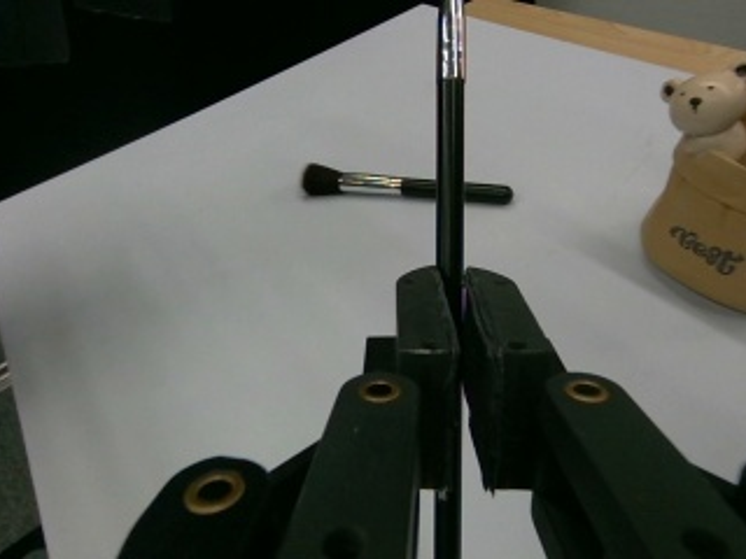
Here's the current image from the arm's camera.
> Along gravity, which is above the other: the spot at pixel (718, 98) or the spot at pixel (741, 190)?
the spot at pixel (718, 98)
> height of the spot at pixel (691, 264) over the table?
0.9 inches
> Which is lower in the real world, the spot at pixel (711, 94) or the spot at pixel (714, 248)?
the spot at pixel (714, 248)
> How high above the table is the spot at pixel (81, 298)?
0.0 inches
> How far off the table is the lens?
8.2 inches
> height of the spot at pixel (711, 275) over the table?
0.8 inches
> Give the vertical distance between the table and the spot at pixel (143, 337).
0.0 inches
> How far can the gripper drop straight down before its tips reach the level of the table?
4.8 inches
